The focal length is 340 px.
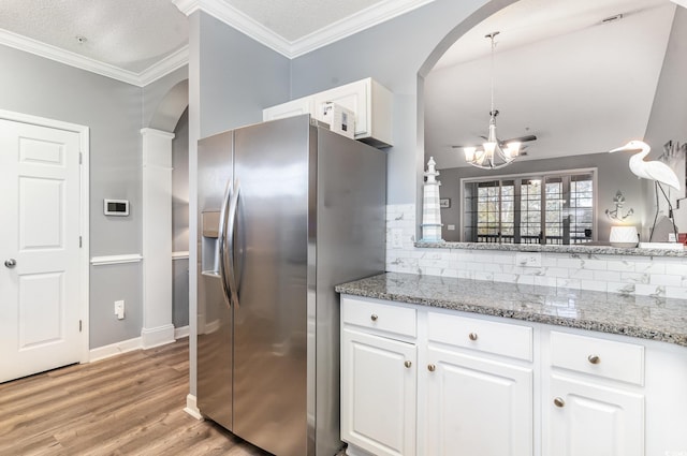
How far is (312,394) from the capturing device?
1609mm

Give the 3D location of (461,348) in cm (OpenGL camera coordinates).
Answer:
(48, -49, -139)

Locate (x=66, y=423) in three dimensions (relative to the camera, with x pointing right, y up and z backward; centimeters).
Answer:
(-170, -120, -208)

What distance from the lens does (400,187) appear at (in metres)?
2.20

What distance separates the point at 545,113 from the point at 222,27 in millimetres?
4662

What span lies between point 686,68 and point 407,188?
2.58 metres

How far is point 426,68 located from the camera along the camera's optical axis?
2.18m

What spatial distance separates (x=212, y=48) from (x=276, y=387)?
2094 millimetres

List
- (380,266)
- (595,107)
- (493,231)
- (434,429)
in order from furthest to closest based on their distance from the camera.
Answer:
(493,231), (595,107), (380,266), (434,429)

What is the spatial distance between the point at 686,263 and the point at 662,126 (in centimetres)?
285

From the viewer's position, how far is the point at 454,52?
139 inches

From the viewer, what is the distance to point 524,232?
705cm

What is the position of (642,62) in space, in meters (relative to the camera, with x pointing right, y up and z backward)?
(3.28, 1.81, -3.71)

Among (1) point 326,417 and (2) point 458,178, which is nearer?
(1) point 326,417

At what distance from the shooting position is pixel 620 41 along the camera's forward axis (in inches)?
132

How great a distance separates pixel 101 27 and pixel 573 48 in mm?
4254

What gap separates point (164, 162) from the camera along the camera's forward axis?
3.47 m

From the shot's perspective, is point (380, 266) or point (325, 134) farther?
point (380, 266)

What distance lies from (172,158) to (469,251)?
124 inches

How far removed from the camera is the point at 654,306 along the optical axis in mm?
1338

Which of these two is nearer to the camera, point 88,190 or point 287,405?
point 287,405

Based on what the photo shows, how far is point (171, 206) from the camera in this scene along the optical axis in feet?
11.6

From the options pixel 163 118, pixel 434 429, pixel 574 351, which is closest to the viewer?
pixel 574 351
